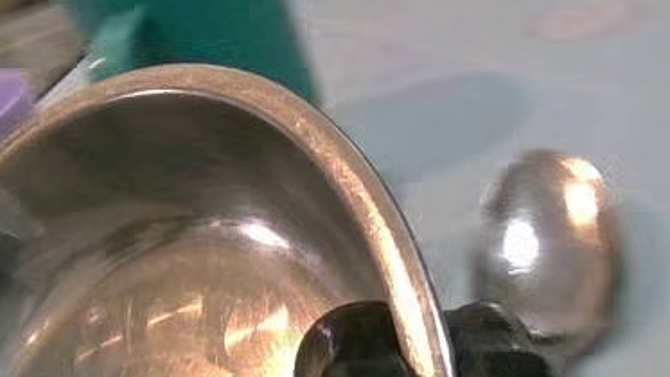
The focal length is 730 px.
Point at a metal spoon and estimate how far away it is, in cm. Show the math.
Position in the image: (546, 263)
Edge pixels: (478, 246), (620, 265)
Size in the image = √((620 − 478)² + (265 − 246)²) = 143 px
Physical size ≈ 3.5 cm
Depth = focal length × physical size ÷ size in the image = 730 × 3.5 ÷ 143 = 17.9 cm
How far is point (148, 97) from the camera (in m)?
0.121
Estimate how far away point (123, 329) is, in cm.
15.9
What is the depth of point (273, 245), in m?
0.139
